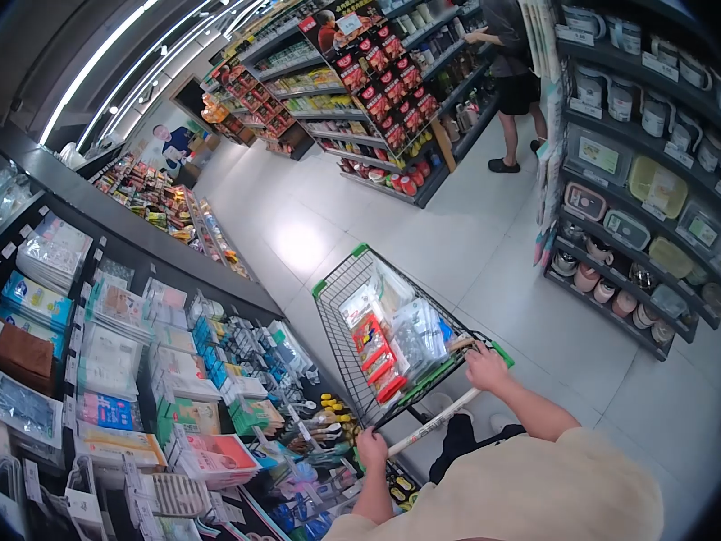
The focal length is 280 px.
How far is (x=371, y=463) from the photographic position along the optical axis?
1.982 feet

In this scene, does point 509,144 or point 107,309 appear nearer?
point 107,309

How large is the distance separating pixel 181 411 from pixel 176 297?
0.84 meters

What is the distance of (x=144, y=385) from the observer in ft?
2.78

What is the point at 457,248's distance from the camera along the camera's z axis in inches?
73.83

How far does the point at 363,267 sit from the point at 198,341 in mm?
1027

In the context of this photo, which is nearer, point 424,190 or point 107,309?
point 107,309

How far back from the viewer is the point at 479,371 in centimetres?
59.5

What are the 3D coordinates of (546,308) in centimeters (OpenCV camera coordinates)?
(106.4, 21.8, 131.8)

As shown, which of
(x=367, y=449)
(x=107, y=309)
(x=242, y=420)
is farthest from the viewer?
(x=242, y=420)

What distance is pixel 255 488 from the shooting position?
33.17 inches

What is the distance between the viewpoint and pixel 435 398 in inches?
56.15

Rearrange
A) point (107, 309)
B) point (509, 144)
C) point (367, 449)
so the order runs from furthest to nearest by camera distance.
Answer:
point (509, 144) > point (107, 309) > point (367, 449)

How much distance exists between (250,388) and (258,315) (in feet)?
2.88

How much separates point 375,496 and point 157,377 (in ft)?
3.00

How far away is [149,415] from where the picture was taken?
0.75 meters

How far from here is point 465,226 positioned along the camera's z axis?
6.158 feet

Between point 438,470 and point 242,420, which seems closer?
point 438,470

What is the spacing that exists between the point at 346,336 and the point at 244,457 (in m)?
0.71

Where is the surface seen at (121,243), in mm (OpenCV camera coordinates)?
(-1377, -158, 1153)

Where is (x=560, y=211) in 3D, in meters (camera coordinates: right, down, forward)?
(0.841, -0.244, 0.923)

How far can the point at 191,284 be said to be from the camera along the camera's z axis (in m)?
1.63

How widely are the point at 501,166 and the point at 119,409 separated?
2.60 m
